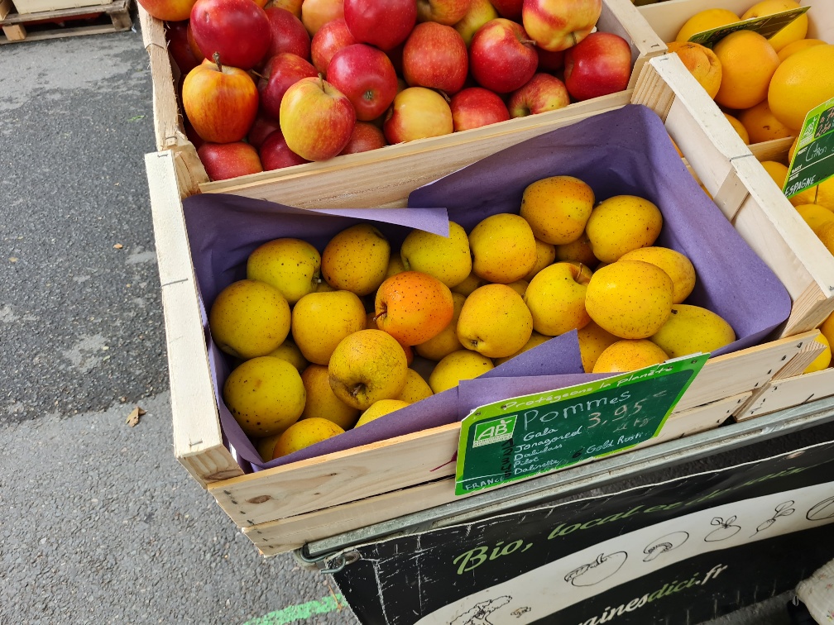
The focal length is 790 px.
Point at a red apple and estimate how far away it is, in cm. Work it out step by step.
Location: (219, 102)
Endpoints: (208, 60), (231, 141)
Apparent size = sqrt((231 - 208)**2 + (141 - 60)**2) = 84 px
Physical size ~ 8.2 cm
Distance = focal length * physical size / apparent size = 790 * 8.2 / 84 = 77.1 cm
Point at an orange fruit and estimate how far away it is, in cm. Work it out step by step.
Location: (745, 69)
Endpoints: (739, 107), (750, 30)
Apparent size = sqrt((750 - 739)**2 + (107 - 30)**2) = 78 px
Physical size ~ 8.8 cm
Distance = focal length * physical size / apparent size = 790 * 8.8 / 78 = 89.1 cm
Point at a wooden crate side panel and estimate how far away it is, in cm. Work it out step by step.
Location: (434, 493)
Endpoints: (255, 542), (747, 397)
Apparent size = sqrt((747 - 255)**2 + (542 - 397)**2) = 513 px
Physical size ~ 41.8 cm
Distance = focal length * physical size / apparent size = 790 * 41.8 / 513 = 64.4 cm
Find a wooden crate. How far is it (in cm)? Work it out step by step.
Location: (431, 450)
Endpoints: (176, 450), (756, 205)
Apparent size = sqrt((756 - 176)**2 + (450 - 205)**2) = 630 px
Physical size ~ 49.5 cm
Distance = focal length * physical size / apparent size = 790 * 49.5 / 630 = 62.1 cm
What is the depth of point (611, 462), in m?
0.697
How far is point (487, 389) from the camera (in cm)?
58.4
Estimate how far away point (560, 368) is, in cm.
60.5
